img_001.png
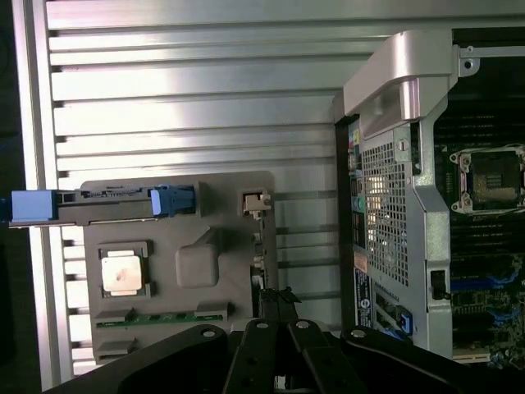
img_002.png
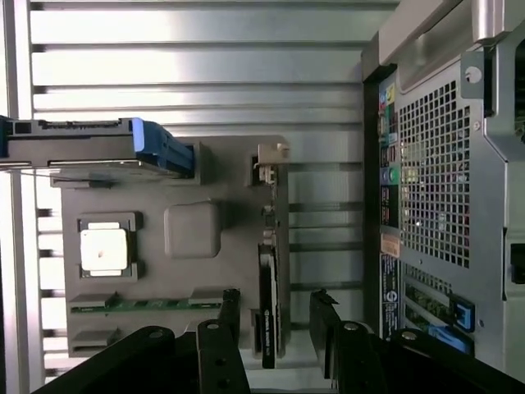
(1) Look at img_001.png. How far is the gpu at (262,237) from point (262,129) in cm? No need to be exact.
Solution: Approximately 14 centimetres.
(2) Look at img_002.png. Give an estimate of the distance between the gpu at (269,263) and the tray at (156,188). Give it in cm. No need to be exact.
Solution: Best guess: 14 centimetres.
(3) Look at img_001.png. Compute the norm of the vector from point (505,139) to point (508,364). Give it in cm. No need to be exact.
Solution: About 26 centimetres.
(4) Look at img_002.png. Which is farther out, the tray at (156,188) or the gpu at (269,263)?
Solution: Probably the tray.
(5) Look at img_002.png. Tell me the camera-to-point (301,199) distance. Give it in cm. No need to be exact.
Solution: About 32 centimetres.
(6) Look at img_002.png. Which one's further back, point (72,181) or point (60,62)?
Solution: The farther one is point (60,62).
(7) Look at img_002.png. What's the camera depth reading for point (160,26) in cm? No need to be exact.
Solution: About 31 centimetres from the camera.
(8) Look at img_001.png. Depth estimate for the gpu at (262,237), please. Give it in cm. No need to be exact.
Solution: It's 31 centimetres away.
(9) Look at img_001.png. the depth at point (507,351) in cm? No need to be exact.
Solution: 37 centimetres or so.
